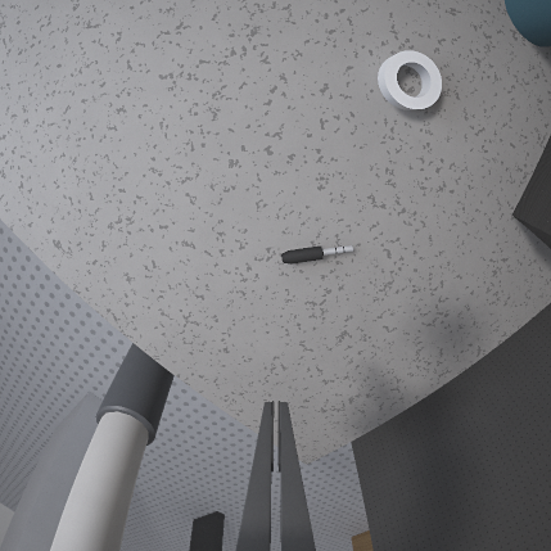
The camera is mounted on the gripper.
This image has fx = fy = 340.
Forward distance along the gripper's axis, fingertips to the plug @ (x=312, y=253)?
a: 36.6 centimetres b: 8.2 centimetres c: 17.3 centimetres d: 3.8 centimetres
c
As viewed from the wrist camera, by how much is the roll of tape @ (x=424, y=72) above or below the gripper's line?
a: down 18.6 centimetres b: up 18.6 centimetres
b
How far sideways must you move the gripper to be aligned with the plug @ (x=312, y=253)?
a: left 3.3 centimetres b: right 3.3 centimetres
b
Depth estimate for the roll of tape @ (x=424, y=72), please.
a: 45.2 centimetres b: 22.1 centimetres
b
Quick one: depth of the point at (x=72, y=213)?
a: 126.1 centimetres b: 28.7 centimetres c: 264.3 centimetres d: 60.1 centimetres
b
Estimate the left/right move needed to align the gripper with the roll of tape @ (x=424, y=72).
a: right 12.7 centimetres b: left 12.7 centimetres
a
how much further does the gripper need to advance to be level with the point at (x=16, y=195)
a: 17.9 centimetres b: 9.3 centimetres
a
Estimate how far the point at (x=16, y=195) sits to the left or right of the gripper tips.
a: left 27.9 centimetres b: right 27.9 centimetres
a
